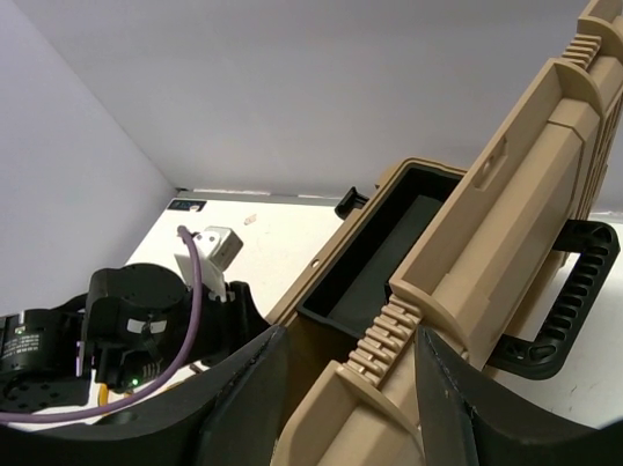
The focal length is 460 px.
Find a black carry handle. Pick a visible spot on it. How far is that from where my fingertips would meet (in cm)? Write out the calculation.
Where the fingertips would meet: pixel (351, 335), depth ~ 14.9 cm
Black carry handle: pixel (539, 359), depth ~ 32.7 cm
Ahead = object depth - fingertip depth = 32.7 - 14.9 = 17.8 cm
Right of the fingertips ~ 12.8 cm
Down from the fingertips ~ 3.7 cm
Straight-line distance = sqrt(ahead**2 + right**2 + down**2) = sqrt(17.8**2 + 12.8**2 + 3.7**2) = 22.2 cm
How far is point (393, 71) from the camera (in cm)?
67.0
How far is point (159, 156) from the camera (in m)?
1.057
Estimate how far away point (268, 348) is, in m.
0.119
